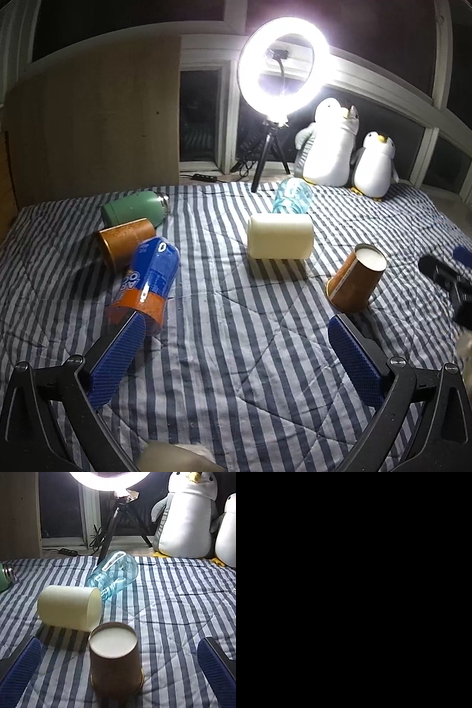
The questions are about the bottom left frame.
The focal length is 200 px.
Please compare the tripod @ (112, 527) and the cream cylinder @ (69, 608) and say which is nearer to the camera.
the cream cylinder
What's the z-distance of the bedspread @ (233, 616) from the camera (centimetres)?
34 centimetres
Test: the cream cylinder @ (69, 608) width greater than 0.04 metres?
yes
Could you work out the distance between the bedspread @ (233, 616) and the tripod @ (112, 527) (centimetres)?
38 centimetres
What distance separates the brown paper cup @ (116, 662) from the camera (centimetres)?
20 centimetres
